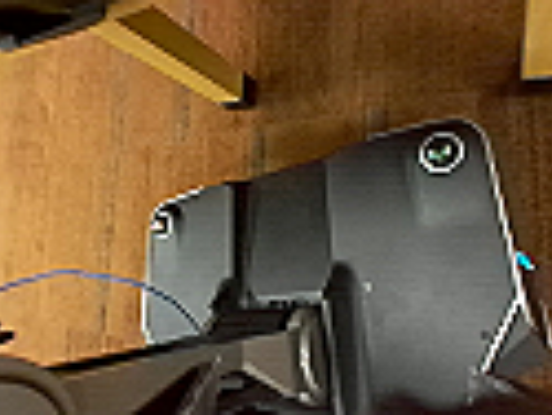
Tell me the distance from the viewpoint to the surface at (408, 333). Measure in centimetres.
48.7

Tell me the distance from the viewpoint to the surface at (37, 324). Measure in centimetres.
154.2

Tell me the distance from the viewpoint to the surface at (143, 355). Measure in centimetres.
30.4

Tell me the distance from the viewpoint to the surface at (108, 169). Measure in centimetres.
138.4

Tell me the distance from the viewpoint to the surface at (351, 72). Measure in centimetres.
91.6

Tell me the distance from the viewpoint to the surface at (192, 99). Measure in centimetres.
119.3

